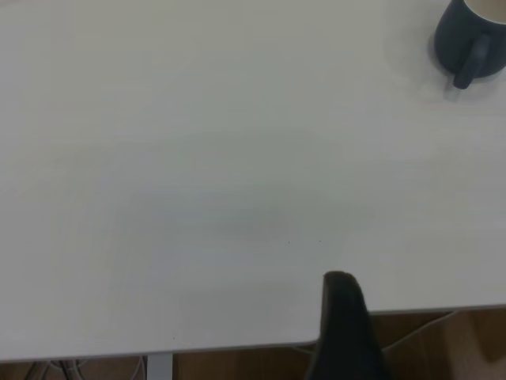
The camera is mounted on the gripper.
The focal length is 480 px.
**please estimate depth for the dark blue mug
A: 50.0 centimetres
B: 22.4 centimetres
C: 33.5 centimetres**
A: 50.0 centimetres

